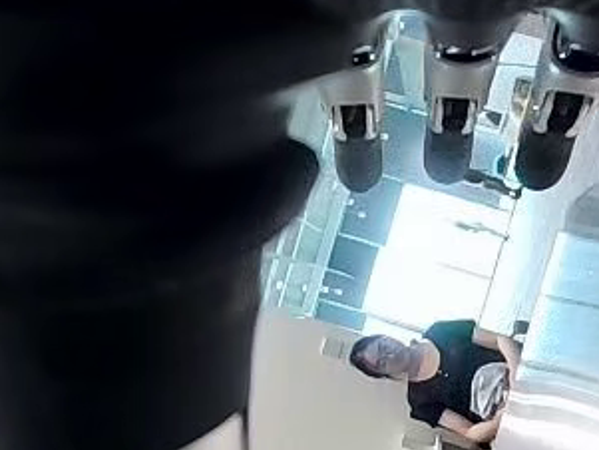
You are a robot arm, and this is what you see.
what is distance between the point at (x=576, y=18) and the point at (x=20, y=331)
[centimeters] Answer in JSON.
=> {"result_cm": 9.6}
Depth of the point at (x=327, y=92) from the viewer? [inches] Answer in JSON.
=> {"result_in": 6.9}
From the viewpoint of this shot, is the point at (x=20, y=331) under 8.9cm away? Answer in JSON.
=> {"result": true}
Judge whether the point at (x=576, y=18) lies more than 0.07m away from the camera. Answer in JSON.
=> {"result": true}
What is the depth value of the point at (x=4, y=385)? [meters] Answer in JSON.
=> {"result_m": 0.053}
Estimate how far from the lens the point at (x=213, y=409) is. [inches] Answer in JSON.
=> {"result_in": 2.4}
